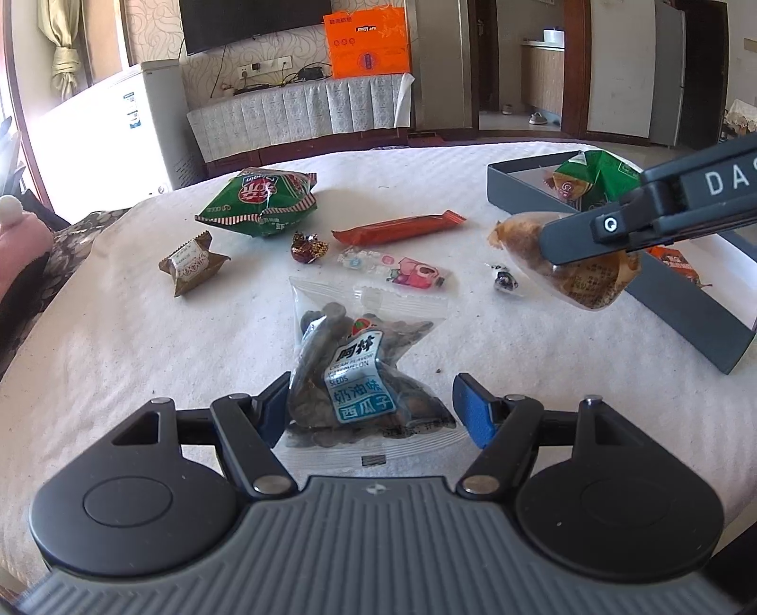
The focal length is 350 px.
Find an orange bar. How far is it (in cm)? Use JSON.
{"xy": [397, 227], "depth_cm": 30.9}
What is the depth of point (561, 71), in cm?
228.9
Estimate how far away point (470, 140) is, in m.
2.20
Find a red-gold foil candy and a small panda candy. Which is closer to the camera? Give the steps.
Red-gold foil candy: pixel (307, 248), depth ~ 28.3 cm
Small panda candy: pixel (505, 278), depth ~ 24.0 cm
Compare the depths: 24.0 < 28.3
Closer: small panda candy
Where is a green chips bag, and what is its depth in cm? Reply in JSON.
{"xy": [258, 204], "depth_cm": 30.5}
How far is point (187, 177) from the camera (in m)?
1.74
